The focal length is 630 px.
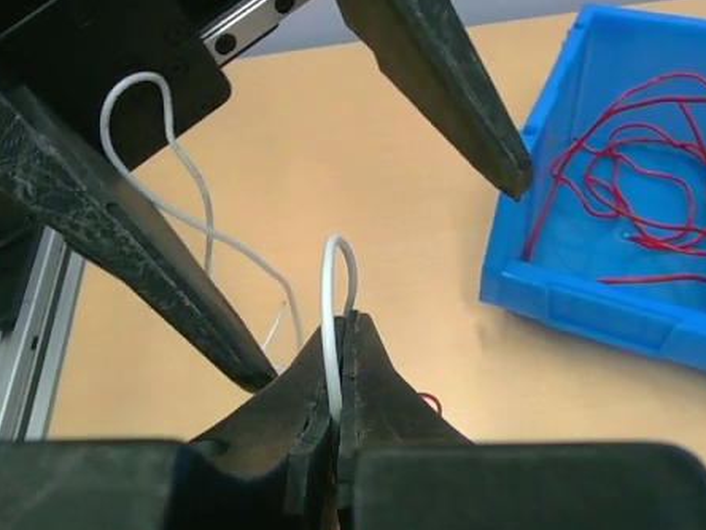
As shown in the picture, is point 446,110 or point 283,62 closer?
point 446,110

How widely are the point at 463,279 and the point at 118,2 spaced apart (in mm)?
334

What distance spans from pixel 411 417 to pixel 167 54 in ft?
0.37

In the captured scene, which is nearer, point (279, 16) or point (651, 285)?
point (279, 16)

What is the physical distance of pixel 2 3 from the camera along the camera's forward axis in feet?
0.45

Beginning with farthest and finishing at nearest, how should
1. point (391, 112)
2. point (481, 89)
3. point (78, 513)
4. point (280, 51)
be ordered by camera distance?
1. point (280, 51)
2. point (391, 112)
3. point (481, 89)
4. point (78, 513)

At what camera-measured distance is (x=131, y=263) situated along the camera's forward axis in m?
0.12

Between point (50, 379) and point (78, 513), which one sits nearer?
point (78, 513)

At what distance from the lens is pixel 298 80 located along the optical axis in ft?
2.05

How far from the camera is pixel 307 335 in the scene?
42.0cm

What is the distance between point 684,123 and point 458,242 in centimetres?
20.5

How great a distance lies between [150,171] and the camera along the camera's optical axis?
54.5cm

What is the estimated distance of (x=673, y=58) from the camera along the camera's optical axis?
1.473 ft

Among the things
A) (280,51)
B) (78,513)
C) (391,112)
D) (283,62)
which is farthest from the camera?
(280,51)

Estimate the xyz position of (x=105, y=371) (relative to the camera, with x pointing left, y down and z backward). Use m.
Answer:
(0.161, 0.069, -0.415)

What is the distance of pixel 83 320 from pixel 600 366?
34.7 centimetres

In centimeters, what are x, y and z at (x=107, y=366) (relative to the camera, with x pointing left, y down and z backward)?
(16.1, 6.7, -41.8)

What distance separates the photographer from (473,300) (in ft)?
1.40

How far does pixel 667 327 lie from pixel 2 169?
0.33 meters

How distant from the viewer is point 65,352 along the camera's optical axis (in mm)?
430

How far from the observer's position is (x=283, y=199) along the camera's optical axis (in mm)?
509

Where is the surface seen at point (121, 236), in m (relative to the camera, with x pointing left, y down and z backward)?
(0.043, -0.005, -0.117)
